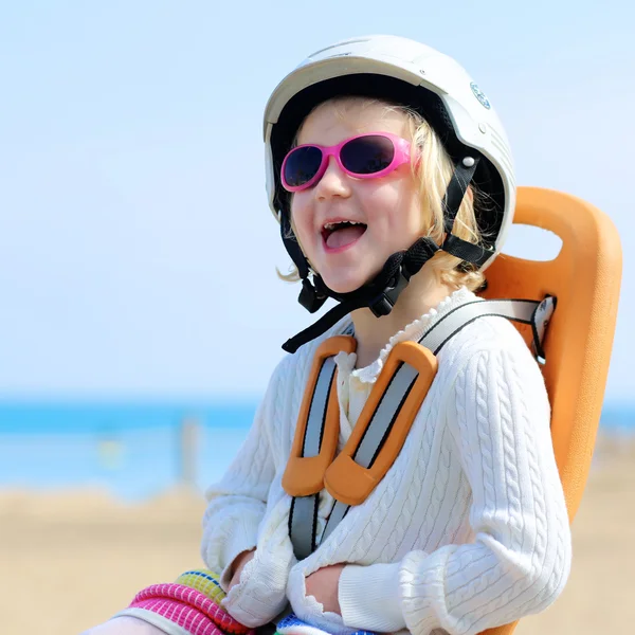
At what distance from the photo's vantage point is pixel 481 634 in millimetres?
2455

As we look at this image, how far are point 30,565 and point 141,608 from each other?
22.5 feet

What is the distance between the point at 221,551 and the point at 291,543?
0.98 ft

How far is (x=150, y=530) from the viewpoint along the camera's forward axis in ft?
36.7

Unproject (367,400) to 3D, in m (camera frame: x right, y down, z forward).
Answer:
(0.14, 0.23, 2.58)

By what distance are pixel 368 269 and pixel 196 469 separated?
15.4m

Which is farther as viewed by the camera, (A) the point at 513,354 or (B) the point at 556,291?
(B) the point at 556,291

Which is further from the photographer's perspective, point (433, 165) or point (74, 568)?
point (74, 568)

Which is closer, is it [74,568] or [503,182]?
[503,182]

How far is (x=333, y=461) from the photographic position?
8.44 ft

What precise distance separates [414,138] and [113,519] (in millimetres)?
10281

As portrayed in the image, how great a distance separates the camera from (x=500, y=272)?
3.15 meters

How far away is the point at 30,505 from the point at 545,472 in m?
12.3

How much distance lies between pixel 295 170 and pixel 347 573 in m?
1.13

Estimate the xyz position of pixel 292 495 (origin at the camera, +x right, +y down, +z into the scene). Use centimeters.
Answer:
(-7, 51, 269)

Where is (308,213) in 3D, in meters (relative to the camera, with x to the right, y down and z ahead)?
(-0.03, -0.30, 2.69)

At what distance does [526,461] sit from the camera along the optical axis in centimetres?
224

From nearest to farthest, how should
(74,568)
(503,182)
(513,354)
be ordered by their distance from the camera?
1. (513,354)
2. (503,182)
3. (74,568)

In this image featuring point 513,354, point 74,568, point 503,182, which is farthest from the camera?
point 74,568

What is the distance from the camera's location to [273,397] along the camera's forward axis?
3.00 m

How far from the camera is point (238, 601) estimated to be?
260cm

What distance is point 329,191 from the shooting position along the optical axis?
2590 millimetres

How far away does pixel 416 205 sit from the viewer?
264 centimetres
